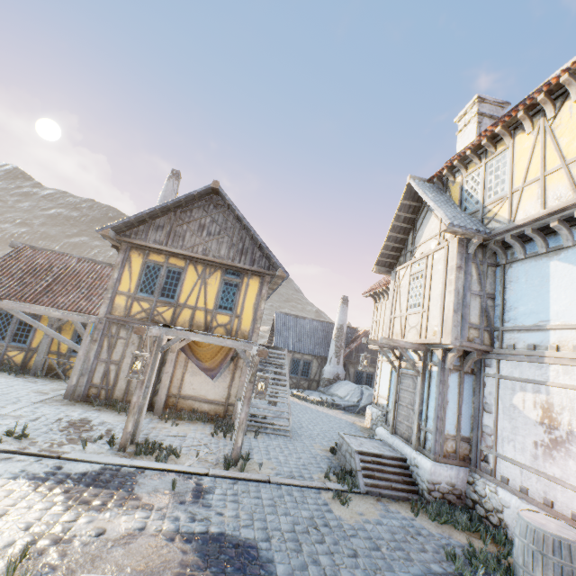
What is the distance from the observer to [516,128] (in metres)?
7.62

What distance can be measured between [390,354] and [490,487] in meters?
7.96

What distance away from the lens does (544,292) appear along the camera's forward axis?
659 cm

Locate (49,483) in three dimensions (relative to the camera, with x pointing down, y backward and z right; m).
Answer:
(3.50, -5.16, -4.28)

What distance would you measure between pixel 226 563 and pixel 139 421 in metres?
4.58

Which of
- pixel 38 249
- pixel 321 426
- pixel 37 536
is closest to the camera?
pixel 37 536

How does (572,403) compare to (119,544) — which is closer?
(119,544)

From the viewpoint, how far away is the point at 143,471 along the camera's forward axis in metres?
6.21

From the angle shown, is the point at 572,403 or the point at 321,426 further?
the point at 321,426

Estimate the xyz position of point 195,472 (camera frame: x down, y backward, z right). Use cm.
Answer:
(415, -646, -207)

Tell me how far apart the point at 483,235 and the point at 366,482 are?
7.16 metres

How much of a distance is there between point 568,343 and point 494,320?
5.98 feet

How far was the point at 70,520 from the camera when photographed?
436 centimetres

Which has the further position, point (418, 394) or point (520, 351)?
point (418, 394)

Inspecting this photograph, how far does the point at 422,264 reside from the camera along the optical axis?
9672mm

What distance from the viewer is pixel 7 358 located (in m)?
12.4

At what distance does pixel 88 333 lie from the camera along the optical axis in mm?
9852

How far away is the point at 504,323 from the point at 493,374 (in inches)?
52.6

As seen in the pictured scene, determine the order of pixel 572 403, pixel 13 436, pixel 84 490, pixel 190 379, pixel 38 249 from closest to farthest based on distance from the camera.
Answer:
pixel 84 490 → pixel 572 403 → pixel 13 436 → pixel 190 379 → pixel 38 249

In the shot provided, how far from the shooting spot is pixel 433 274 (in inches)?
351

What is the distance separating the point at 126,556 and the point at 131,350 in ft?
25.4

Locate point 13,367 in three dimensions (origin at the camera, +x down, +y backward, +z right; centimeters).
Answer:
(343, -1239, -1183)

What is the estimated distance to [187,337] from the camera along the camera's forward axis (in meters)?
8.11
